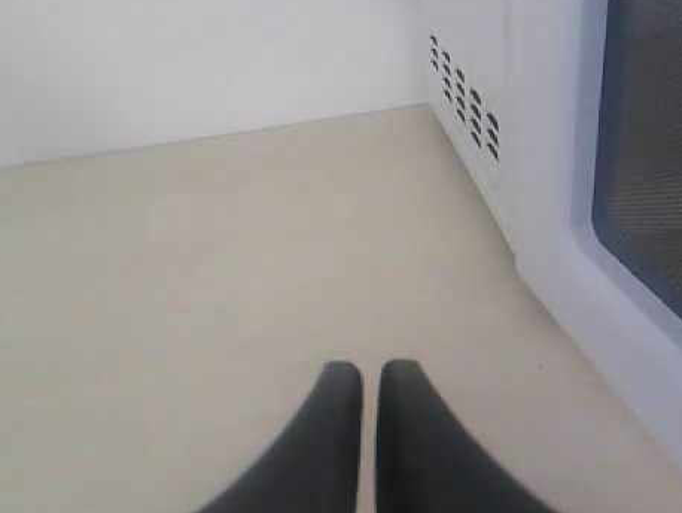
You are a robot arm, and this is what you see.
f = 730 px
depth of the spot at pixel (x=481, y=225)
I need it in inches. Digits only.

16.4

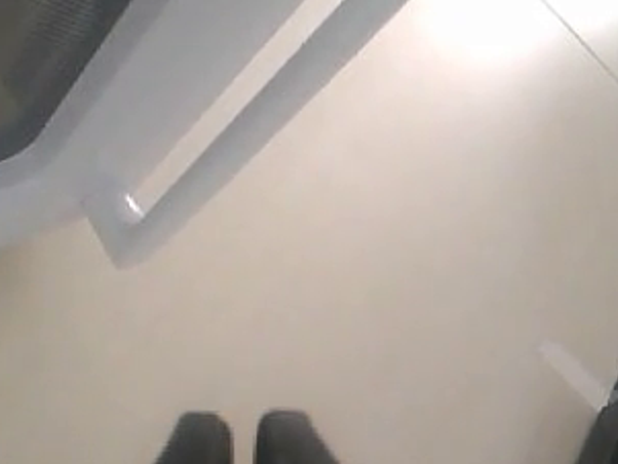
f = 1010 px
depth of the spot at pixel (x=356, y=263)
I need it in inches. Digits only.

21.7

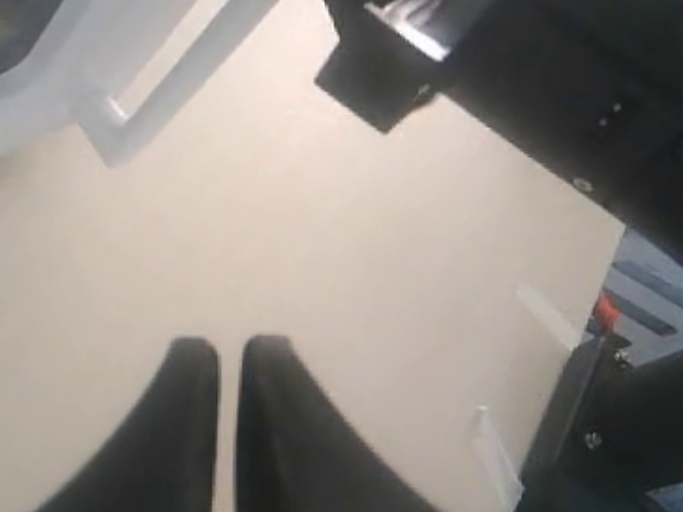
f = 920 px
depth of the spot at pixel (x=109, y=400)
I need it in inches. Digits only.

16.2

